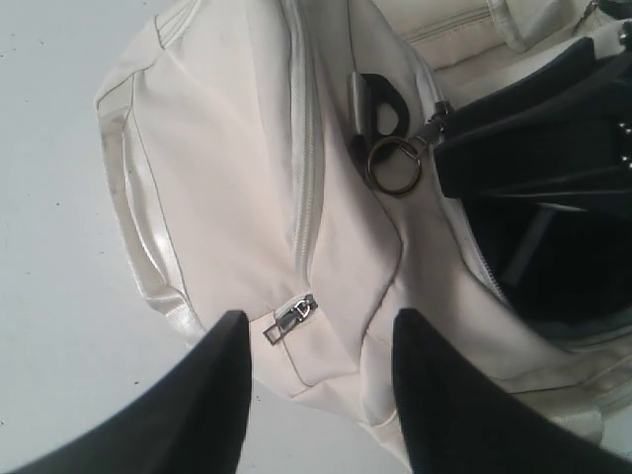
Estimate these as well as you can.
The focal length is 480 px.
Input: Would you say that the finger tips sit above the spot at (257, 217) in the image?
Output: No.
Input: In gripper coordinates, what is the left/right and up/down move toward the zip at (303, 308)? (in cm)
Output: To line the gripper up with the zip at (303, 308) in its own frame, it should move 0.8 centimeters left and 8.6 centimeters down.
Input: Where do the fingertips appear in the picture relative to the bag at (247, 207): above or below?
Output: The fingertips appear below the bag at (247, 207) in the picture.
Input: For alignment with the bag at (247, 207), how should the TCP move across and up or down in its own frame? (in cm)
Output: The gripper should go 4.4 centimeters left and 3.1 centimeters down.
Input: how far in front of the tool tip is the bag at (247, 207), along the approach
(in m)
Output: Close to 0.186 meters.
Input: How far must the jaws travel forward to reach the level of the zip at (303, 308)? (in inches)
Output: Roughly 6.2 inches.
